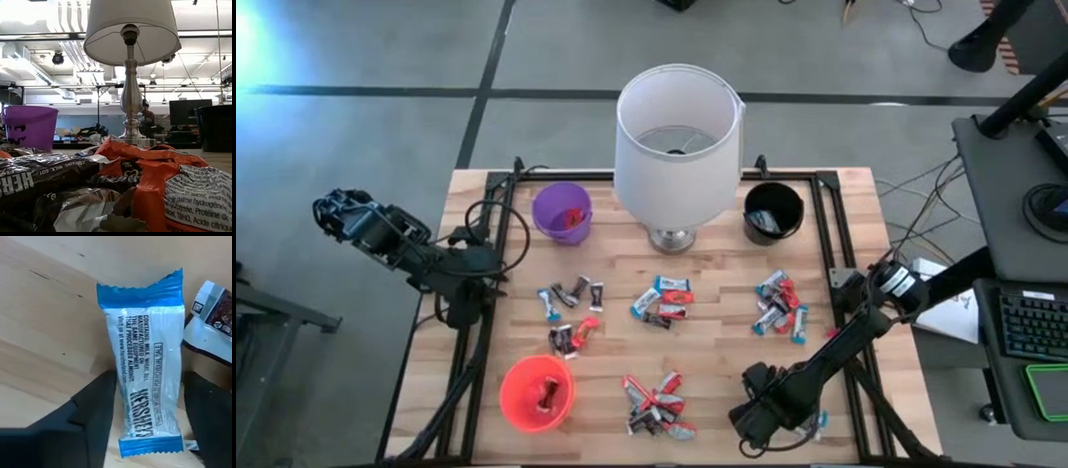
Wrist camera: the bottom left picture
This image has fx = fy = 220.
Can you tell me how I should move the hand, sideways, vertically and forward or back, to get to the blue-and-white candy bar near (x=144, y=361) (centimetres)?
0.6 cm left, then 1.9 cm up, then 1.4 cm back.
